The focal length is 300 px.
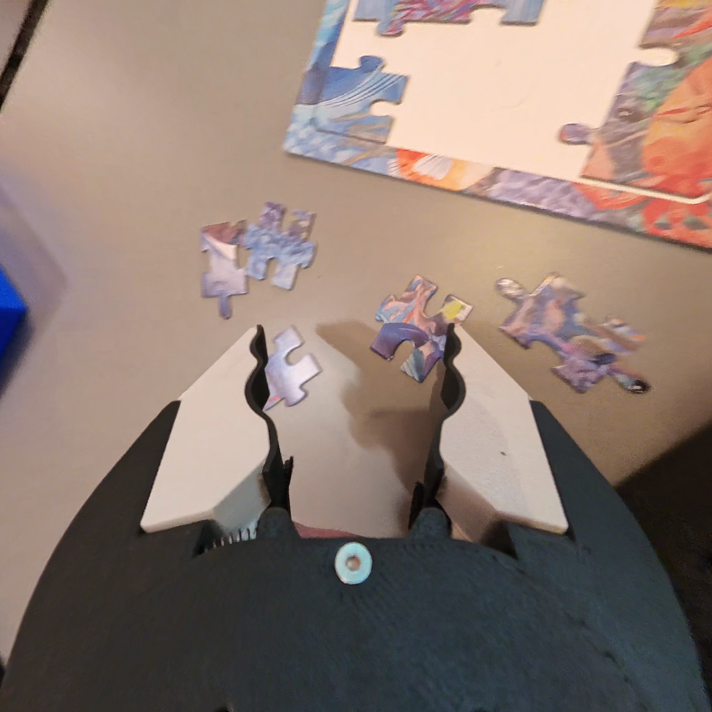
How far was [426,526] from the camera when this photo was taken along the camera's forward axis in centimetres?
5.7

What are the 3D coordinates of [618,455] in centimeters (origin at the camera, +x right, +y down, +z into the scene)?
(11.7, 4.4, 13.3)

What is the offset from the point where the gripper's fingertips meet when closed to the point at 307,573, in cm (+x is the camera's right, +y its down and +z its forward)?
(-0.8, 5.0, -10.4)

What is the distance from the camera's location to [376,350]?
16.5 cm

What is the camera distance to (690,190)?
123 millimetres

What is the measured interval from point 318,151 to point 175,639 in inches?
8.02

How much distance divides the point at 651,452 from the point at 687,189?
0.11 metres

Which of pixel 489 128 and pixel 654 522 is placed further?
pixel 489 128

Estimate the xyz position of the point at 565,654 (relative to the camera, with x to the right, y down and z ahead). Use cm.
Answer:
(2.8, 4.0, 4.0)

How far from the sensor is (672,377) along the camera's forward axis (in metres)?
0.13

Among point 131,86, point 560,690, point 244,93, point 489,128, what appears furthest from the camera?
point 131,86

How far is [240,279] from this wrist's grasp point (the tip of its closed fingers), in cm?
8.9

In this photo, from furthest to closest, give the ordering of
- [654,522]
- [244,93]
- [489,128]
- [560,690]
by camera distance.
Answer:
[244,93] > [489,128] > [654,522] > [560,690]

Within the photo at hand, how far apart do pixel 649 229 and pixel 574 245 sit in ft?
0.09

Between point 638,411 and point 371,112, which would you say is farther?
point 371,112

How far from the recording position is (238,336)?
0.19 m

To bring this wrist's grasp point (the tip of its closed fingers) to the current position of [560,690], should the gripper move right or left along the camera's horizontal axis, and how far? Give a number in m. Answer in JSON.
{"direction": "right", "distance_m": 0.026}

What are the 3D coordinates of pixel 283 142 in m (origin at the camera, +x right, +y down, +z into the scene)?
(-0.043, -0.127, 0.178)

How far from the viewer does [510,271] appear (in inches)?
5.68

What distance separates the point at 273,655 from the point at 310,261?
16.6cm

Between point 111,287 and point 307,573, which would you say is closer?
point 307,573

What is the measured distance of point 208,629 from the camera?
0.138ft

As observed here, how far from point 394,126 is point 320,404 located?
0.516 ft

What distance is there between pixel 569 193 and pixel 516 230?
25 mm

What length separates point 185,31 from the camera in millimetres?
197

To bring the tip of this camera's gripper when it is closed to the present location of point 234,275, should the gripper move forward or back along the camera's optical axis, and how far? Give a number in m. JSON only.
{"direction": "forward", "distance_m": 0.039}

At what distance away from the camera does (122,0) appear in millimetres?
212
